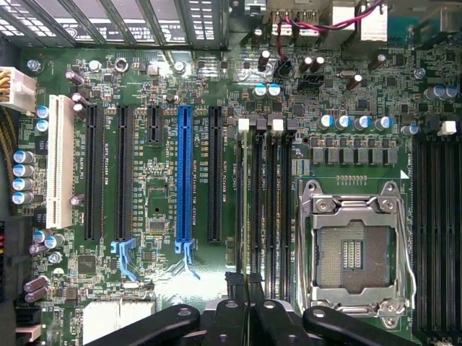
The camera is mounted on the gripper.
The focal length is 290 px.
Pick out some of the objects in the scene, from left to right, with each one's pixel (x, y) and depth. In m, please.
1. white power connector: [17, 90]; 0.175 m
2. white expansion slot: [60, 169]; 0.181 m
3. black expansion slot: [95, 117]; 0.187 m
4. black expansion slot: [125, 130]; 0.188 m
5. black expansion slot: [155, 122]; 0.188 m
6. blue expansion slot: [184, 242]; 0.187 m
7. green computer motherboard: [190, 170]; 0.193 m
8. black expansion slot: [215, 180]; 0.195 m
9. black memory slot: [239, 151]; 0.196 m
10. black expansion slot: [258, 138]; 0.190 m
11. black expansion slot: [272, 145]; 0.195 m
12. black expansion slot: [291, 125]; 0.180 m
13. silver CPU socket: [353, 256]; 0.195 m
14. black memory slot: [434, 211]; 0.197 m
15. black expansion slot: [437, 225]; 0.197 m
16. black memory slot: [450, 212]; 0.198 m

